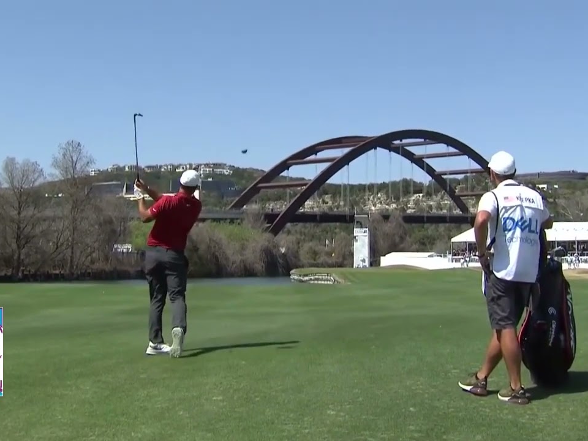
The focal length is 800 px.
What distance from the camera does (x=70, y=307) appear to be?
1557cm

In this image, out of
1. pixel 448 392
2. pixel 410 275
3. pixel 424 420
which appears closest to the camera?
pixel 424 420

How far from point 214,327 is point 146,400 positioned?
5.13m

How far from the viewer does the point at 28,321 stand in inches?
498

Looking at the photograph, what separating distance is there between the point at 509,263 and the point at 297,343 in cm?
363

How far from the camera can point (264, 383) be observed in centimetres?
662

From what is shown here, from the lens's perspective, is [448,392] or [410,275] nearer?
[448,392]

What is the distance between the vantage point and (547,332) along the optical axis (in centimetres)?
632

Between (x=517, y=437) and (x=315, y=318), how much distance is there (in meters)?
7.71

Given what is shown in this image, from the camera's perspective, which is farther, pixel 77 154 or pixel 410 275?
pixel 77 154

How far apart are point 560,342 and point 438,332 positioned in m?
3.96

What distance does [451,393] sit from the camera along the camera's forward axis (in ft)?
20.4

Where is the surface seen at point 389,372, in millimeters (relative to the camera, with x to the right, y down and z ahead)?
(862, 1369, 7129)

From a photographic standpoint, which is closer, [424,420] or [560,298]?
[424,420]

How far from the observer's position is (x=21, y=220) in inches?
2710

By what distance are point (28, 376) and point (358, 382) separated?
2933 mm

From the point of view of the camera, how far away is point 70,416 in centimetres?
560

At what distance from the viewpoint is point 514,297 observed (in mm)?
6043

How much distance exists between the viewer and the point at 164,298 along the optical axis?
342 inches

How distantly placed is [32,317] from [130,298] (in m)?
4.36

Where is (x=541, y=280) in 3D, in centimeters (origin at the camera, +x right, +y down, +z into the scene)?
(200, 48, 635)

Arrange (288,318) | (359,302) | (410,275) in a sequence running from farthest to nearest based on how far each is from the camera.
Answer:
1. (410,275)
2. (359,302)
3. (288,318)

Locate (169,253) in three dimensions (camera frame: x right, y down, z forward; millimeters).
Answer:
(-1324, 350, 8546)
